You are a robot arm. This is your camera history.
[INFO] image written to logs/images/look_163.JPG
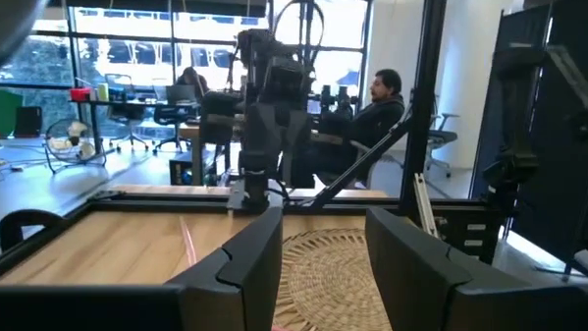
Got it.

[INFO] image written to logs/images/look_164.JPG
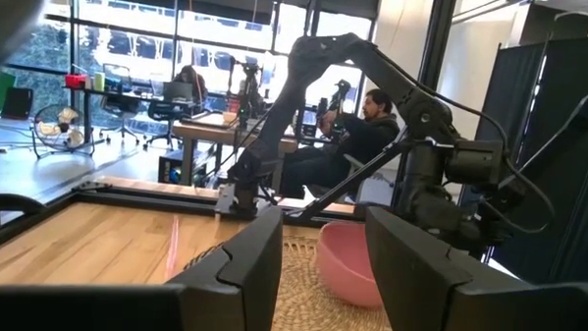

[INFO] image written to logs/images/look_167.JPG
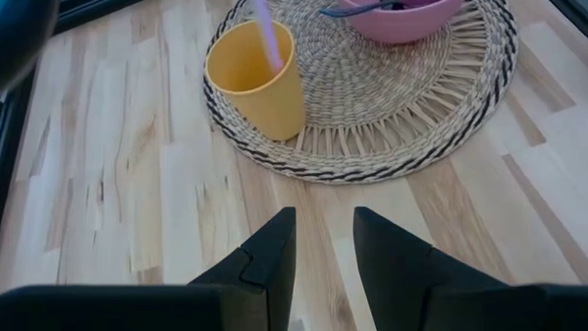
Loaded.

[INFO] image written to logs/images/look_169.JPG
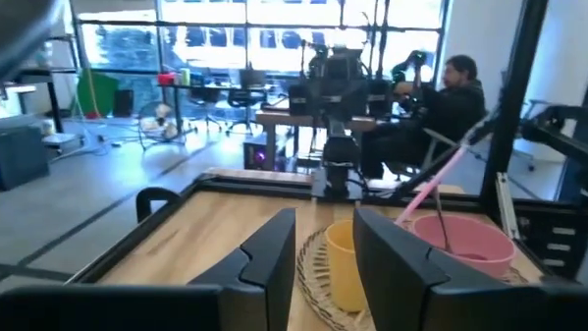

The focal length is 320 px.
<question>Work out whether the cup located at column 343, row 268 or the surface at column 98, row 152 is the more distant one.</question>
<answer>the surface at column 98, row 152</answer>
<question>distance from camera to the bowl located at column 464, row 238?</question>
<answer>approx. 0.55 metres</answer>
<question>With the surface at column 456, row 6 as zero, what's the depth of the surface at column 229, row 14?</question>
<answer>approx. 0.72 metres</answer>
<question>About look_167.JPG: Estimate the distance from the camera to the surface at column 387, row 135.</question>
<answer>approx. 0.33 metres</answer>
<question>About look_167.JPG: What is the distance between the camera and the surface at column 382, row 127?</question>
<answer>approx. 0.34 metres</answer>
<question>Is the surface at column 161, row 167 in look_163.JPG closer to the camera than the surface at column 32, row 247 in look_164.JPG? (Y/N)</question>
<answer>N</answer>
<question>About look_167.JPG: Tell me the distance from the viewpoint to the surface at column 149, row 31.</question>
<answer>approx. 0.52 metres</answer>
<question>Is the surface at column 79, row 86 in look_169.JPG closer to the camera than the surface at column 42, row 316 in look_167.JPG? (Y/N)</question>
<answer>N</answer>
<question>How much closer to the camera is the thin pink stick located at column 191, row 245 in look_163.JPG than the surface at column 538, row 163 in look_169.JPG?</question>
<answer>2.63 metres</answer>
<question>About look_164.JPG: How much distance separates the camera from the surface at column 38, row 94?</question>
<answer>approx. 4.09 metres</answer>
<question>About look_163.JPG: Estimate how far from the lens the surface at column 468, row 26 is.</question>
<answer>approx. 3.47 metres</answer>
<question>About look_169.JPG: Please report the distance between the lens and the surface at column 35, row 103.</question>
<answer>approx. 3.93 metres</answer>
